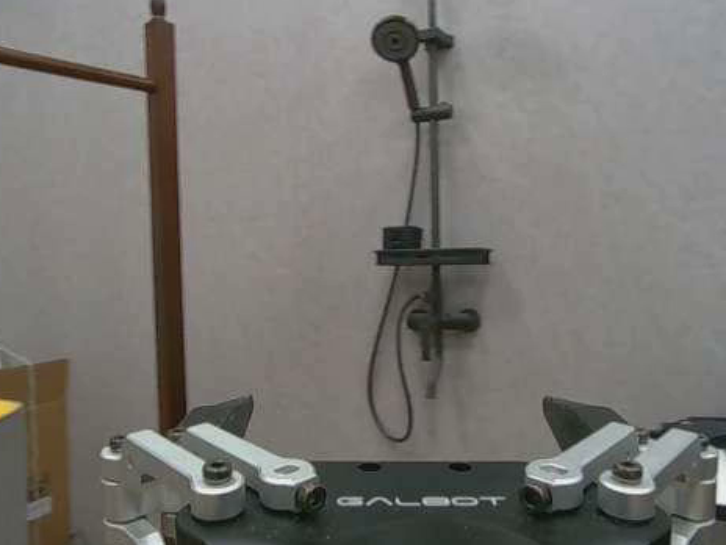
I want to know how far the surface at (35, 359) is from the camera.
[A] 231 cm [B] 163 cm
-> A
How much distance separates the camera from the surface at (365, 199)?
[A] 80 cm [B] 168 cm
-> B
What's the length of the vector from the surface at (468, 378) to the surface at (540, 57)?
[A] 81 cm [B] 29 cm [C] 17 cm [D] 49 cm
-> A
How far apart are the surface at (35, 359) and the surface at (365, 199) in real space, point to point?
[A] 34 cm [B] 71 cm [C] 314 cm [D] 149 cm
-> D
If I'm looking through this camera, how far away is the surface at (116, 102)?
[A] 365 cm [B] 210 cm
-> B
